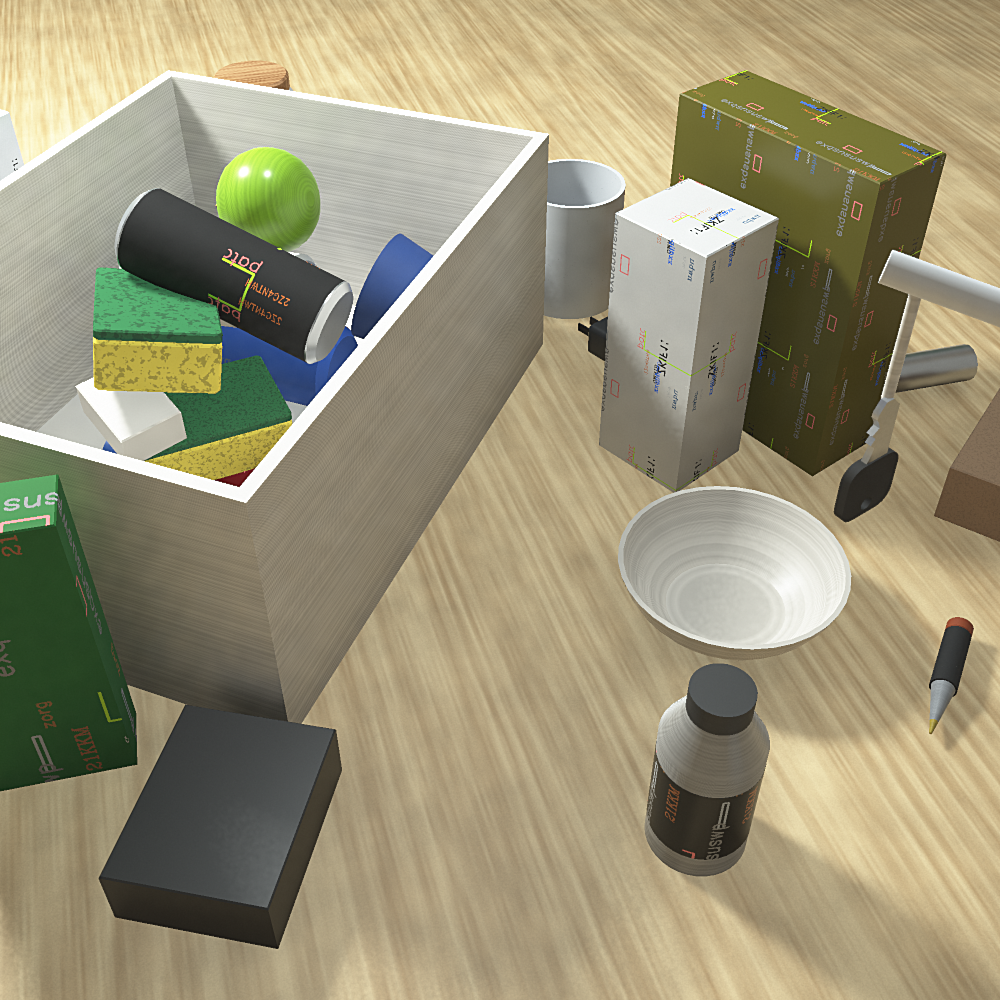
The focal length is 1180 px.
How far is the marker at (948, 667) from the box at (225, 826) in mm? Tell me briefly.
They're about 392 millimetres apart.
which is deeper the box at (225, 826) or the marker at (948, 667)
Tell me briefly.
The marker, by depth.
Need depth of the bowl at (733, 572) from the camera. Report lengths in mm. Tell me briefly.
It's about 720 millimetres away.
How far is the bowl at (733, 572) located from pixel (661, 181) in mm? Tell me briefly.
Straight line: 521 millimetres.
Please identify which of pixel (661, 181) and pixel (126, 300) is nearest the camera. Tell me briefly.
Pixel (126, 300) sits closer.
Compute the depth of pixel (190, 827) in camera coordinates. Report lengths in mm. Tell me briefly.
Estimated at 550 millimetres.
